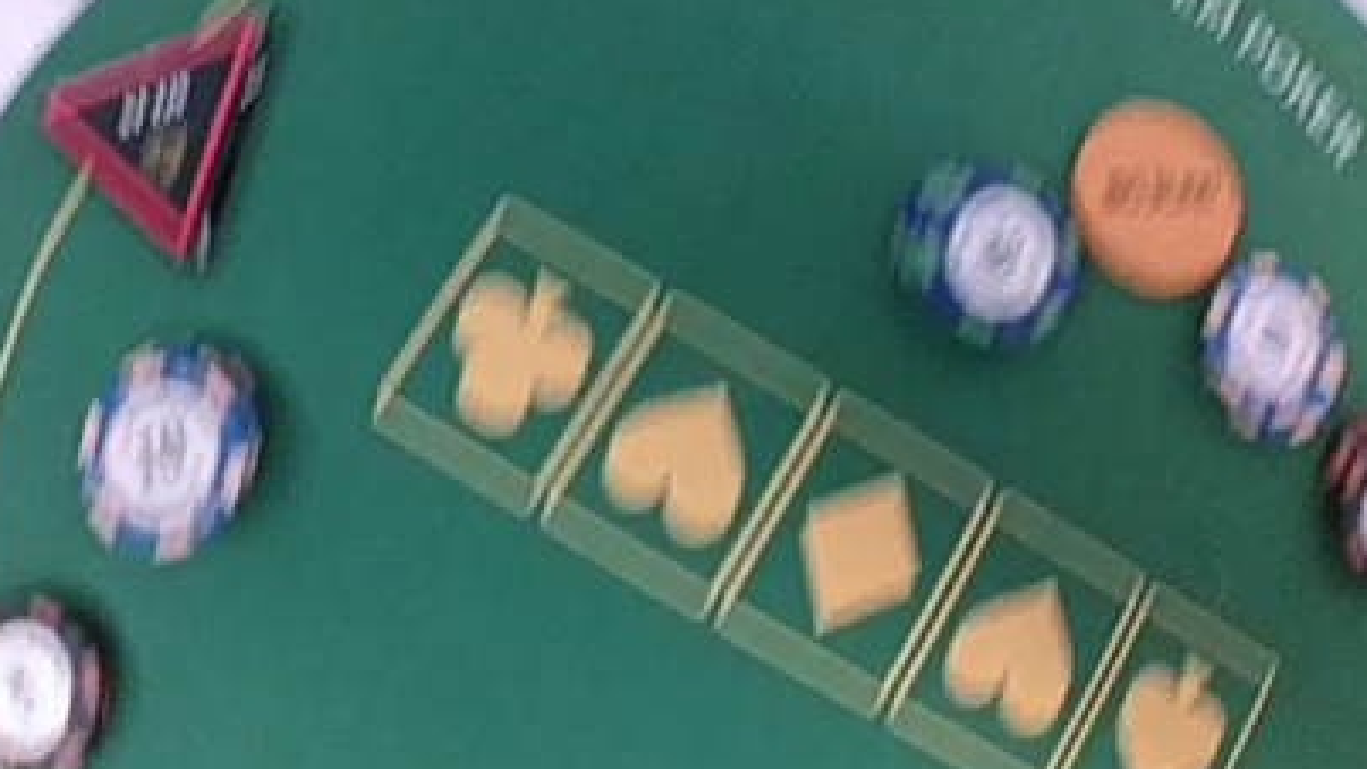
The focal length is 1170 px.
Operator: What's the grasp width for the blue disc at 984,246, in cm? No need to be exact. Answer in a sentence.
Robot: The blue disc at 984,246 is approximately 4 cm in width.
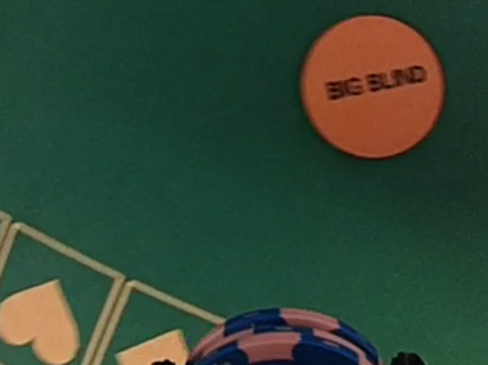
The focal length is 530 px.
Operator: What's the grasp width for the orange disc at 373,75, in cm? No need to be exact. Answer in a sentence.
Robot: The orange disc at 373,75 is approximately 5 cm in width.
